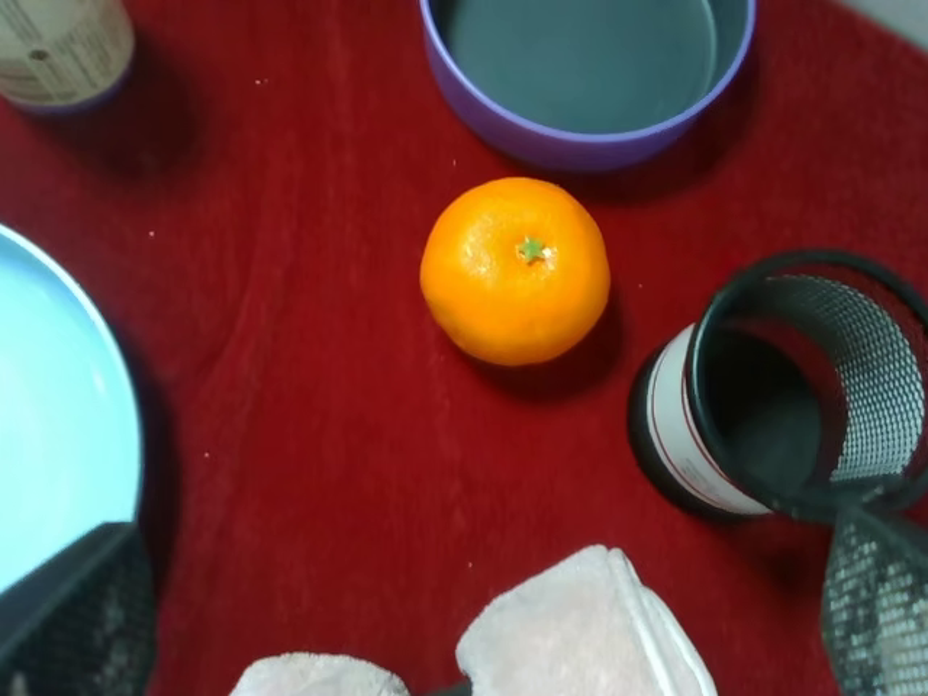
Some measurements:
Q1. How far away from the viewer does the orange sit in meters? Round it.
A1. 0.33

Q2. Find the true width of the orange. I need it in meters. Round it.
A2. 0.07

